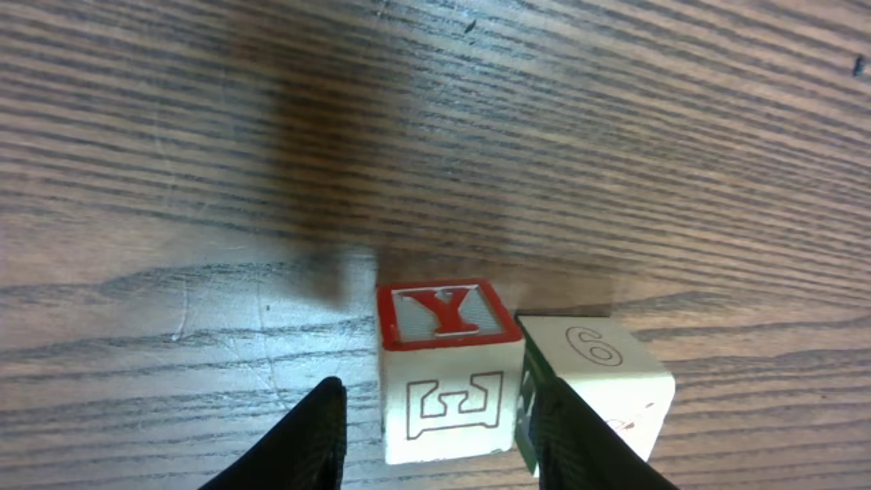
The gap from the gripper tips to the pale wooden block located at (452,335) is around 15 mm.
